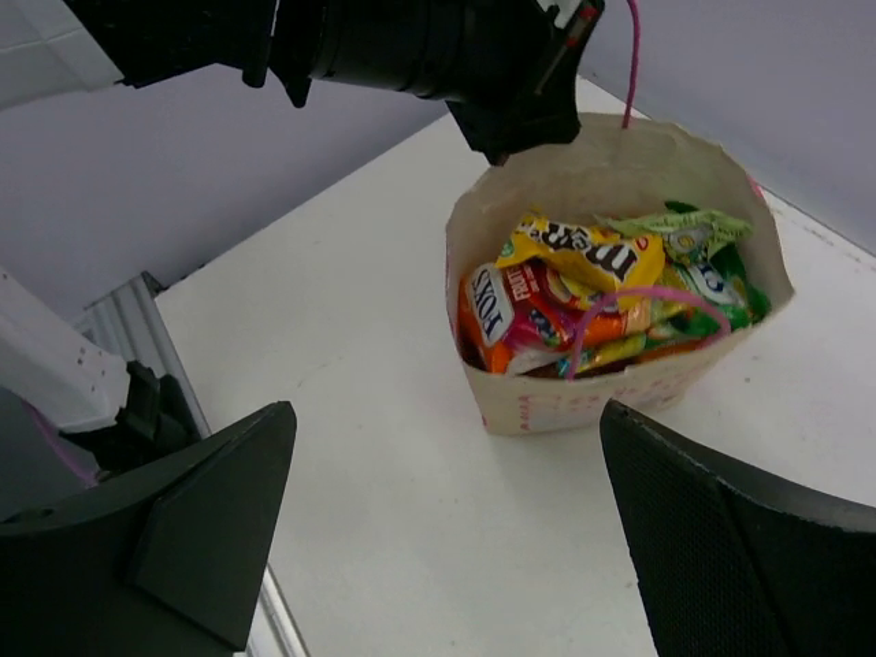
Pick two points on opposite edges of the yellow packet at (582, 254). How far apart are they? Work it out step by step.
True size: about 11.0 cm
Endpoints: (508, 240), (661, 269)
Size in pixels = sqrt((661 - 508)^2 + (269 - 240)^2) = 156 px
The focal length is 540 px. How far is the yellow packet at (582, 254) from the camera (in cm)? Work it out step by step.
Depth = focal length * true size / size in pixels = 540 * 11.0 / 156 = 38.1 cm
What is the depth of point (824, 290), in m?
0.565
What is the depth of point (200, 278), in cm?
75.2
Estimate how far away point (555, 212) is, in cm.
42.7
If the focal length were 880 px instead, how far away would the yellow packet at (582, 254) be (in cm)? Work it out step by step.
Depth = focal length * true size / size in pixels = 880 * 11.0 / 156 = 62.1 cm
